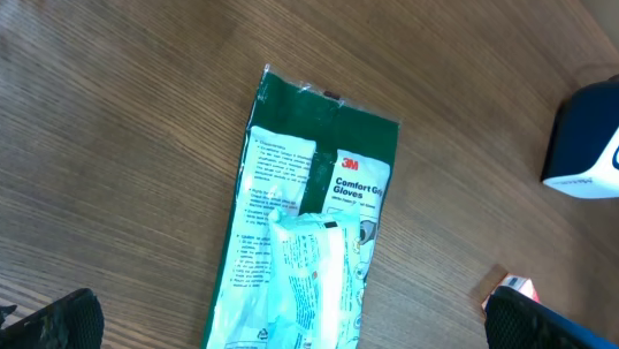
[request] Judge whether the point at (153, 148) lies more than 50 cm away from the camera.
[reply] no
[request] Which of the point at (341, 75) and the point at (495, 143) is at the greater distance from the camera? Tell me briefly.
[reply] My answer is the point at (495, 143).
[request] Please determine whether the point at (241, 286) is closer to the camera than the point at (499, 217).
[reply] yes
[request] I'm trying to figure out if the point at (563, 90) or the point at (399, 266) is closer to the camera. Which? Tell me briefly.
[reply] Should be the point at (399, 266).
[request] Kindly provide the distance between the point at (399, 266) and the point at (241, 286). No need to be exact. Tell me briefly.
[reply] Estimated: 15 cm.
